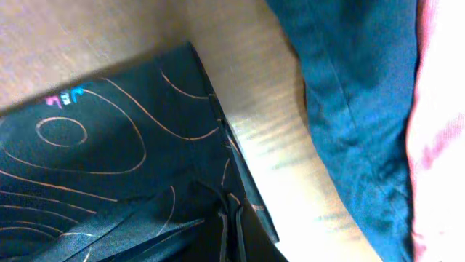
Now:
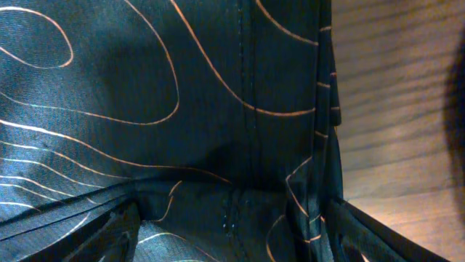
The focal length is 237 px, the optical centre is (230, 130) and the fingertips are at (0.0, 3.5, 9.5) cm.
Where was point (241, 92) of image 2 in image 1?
[179, 133]
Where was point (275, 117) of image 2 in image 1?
[201, 139]
